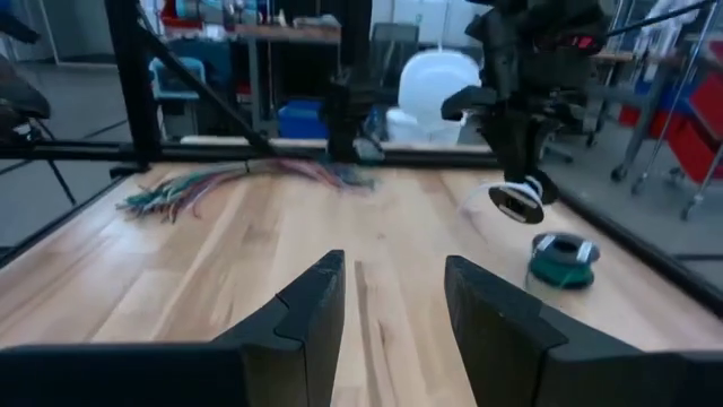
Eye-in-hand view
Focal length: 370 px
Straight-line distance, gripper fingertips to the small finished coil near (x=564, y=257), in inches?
13.7in
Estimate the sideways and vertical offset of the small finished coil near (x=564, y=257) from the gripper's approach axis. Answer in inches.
right: 8.0in, then down: 5.2in
